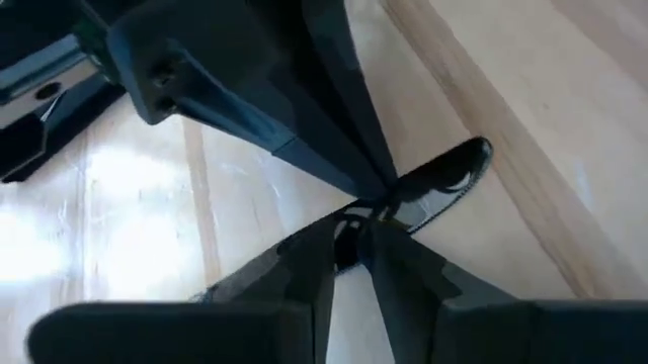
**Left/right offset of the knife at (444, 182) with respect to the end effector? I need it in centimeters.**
2.4 cm right, approximately.

